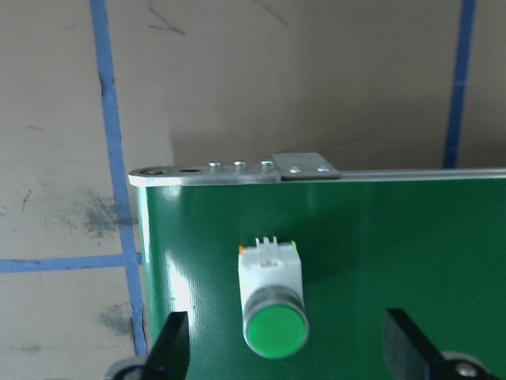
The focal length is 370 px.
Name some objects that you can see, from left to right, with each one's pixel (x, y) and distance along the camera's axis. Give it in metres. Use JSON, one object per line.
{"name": "green push button", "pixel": [275, 331], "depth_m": 0.178}
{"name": "green conveyor belt", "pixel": [435, 251], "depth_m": 0.215}

